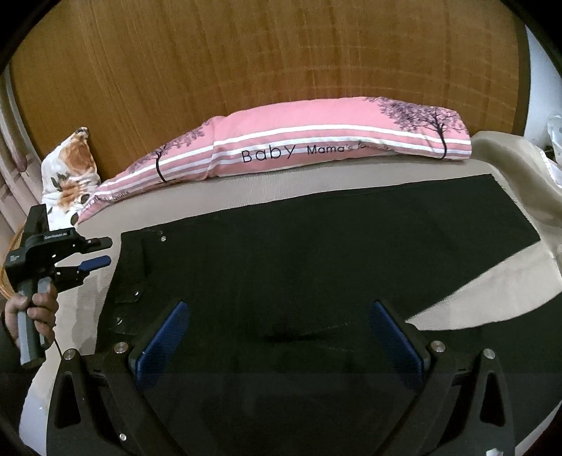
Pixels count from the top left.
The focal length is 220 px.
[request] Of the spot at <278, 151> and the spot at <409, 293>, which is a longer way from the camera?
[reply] The spot at <278, 151>.
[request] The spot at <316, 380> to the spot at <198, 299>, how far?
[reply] Approximately 6.0 in.
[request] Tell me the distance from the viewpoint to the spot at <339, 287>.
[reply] Approximately 8.4 in.
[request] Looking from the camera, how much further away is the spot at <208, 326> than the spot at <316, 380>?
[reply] Approximately 1.8 in.
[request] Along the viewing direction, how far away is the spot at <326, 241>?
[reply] Approximately 10.3 in.
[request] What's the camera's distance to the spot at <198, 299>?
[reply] Approximately 9.0 in.
